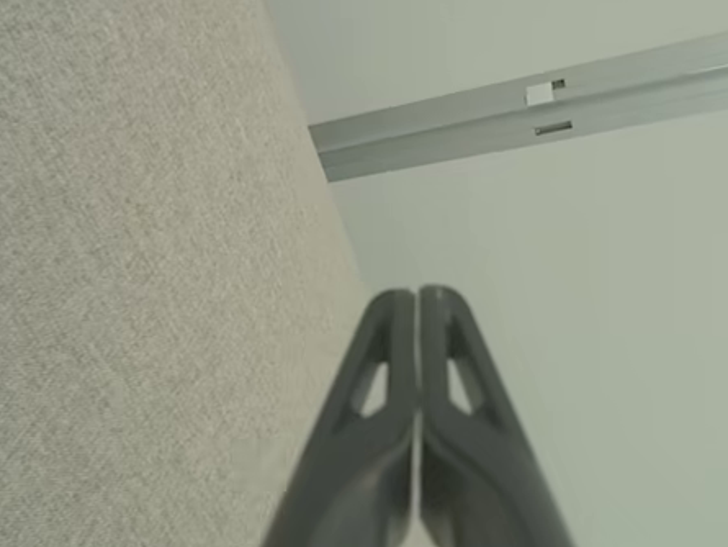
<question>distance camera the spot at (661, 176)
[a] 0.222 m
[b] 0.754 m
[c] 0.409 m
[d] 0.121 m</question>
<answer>b</answer>
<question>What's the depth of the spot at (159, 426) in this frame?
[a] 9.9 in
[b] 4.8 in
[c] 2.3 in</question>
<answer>a</answer>
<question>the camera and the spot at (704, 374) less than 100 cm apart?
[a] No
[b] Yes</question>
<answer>b</answer>
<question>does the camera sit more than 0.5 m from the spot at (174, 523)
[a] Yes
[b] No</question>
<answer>b</answer>
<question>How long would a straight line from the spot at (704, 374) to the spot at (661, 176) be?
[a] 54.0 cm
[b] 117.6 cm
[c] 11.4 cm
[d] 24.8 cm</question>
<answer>d</answer>
